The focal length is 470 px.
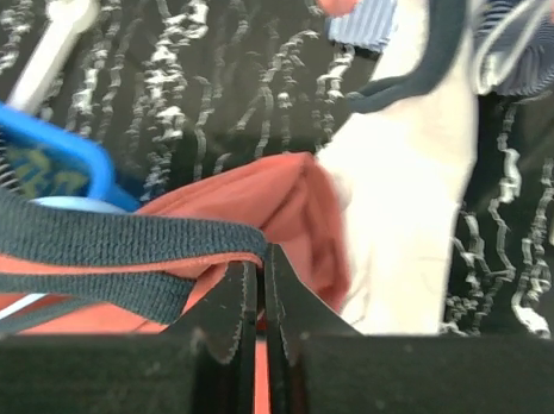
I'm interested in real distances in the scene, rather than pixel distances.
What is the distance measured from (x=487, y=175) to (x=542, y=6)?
25.9cm

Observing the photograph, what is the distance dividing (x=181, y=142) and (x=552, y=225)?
38.2 cm

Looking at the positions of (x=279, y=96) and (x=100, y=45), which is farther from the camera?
(x=100, y=45)

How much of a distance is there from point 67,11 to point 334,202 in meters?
0.439

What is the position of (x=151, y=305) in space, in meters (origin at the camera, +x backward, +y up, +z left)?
(-0.152, -0.032, 0.041)

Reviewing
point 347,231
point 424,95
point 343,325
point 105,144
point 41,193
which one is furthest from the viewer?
point 105,144

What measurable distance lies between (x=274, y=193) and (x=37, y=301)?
0.232m

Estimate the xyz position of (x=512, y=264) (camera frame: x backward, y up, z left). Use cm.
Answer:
(-41.5, -5.1, -20.8)

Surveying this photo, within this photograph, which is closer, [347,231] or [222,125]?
[347,231]

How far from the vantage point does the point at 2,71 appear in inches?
24.84

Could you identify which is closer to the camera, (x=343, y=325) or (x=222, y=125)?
(x=343, y=325)

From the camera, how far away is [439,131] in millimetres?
328

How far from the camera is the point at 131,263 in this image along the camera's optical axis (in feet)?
0.467

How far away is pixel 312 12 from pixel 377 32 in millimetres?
90

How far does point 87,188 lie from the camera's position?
53.0cm

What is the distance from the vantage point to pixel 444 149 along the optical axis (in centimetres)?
35.3

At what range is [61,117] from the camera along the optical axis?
586mm

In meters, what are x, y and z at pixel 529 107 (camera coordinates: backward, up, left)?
(-0.444, 0.095, -0.241)

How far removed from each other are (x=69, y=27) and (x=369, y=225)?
464 mm

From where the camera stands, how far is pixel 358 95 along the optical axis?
33.9 centimetres

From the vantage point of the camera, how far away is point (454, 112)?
296 mm

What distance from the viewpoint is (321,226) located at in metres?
0.415

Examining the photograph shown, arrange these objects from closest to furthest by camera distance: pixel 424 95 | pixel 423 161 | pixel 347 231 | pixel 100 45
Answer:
1. pixel 424 95
2. pixel 423 161
3. pixel 347 231
4. pixel 100 45
